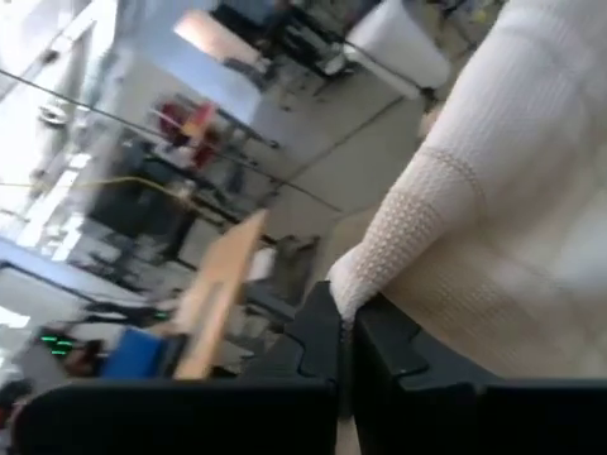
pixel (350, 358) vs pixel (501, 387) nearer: Pixel (501, 387)
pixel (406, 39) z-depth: 235 cm
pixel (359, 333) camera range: 8 cm
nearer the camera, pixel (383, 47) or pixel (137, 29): Pixel (383, 47)
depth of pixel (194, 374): 153 cm
